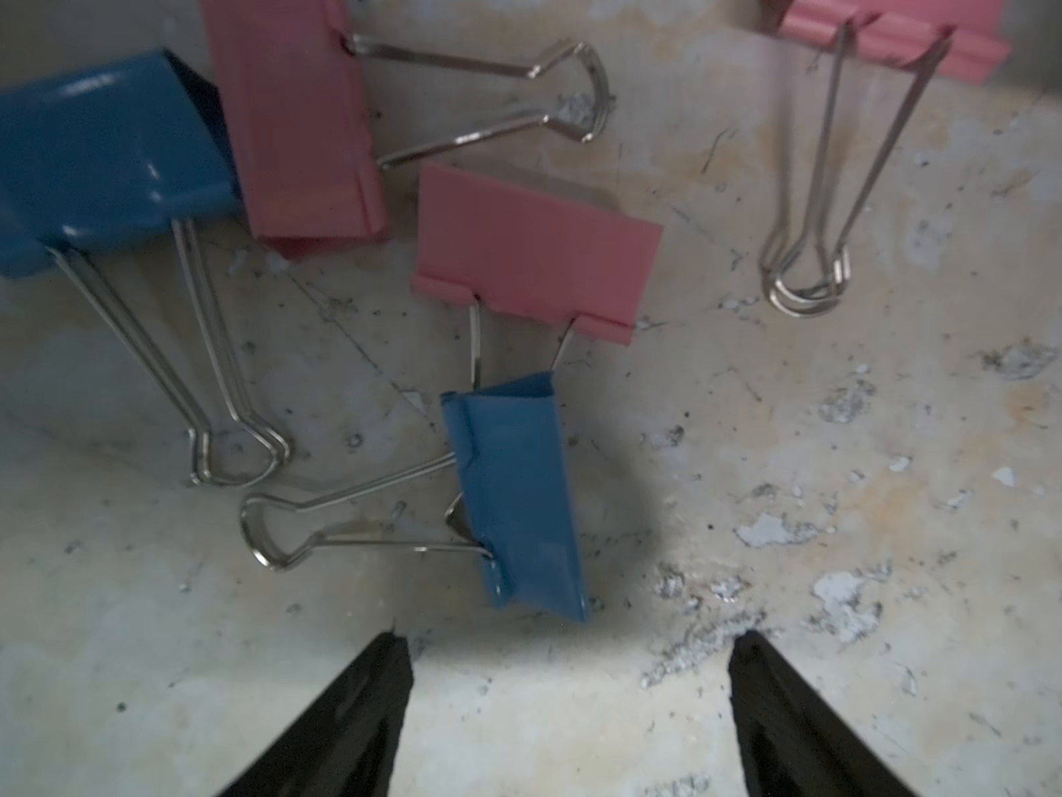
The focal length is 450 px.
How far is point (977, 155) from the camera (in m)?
0.120
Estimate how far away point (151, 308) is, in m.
0.102
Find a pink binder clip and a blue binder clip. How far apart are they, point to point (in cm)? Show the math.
Pink binder clip: pixel (285, 48), depth ≈ 8.7 cm
Blue binder clip: pixel (95, 153), depth ≈ 8.4 cm
Offset across the image ≈ 4.0 cm
Depth offset = 8.7 − 8.4 = 0.3 cm
Straight-line distance = √(offset across the image² + depth offset²) = √(4.0² + 0.3²) = 4.0 cm
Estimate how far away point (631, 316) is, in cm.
10.2
